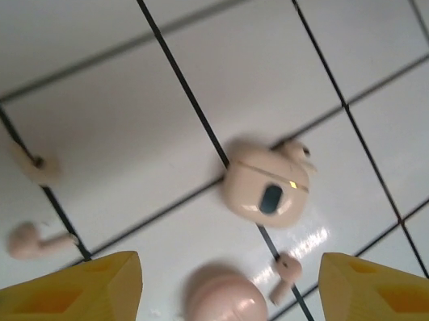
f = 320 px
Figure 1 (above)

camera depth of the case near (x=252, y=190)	18.8 cm
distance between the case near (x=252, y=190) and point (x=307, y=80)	9.3 cm
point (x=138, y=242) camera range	19.5 cm
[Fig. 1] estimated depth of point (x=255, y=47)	21.4 cm
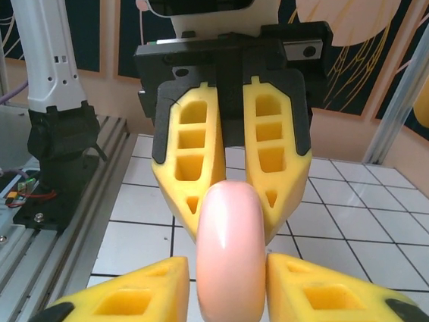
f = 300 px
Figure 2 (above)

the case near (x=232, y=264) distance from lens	8.0 cm
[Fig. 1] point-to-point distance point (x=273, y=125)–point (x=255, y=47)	5.5 cm
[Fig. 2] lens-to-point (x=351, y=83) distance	78.0 cm
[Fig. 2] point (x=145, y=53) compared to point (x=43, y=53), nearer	point (x=145, y=53)
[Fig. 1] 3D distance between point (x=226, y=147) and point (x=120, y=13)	10.5 cm
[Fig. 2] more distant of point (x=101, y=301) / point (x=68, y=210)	point (x=68, y=210)
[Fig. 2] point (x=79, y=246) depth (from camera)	41.3 cm
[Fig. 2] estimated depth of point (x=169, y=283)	7.2 cm
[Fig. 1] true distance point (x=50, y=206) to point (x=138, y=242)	5.4 cm
